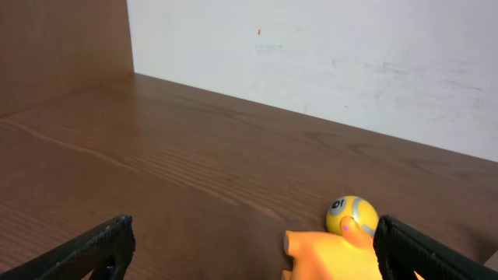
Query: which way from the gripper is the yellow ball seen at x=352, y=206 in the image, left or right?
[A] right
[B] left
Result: [A] right
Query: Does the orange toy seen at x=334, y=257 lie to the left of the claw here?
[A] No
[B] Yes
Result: [A] No
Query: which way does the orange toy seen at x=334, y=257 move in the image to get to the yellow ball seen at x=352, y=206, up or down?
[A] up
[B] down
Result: [A] up
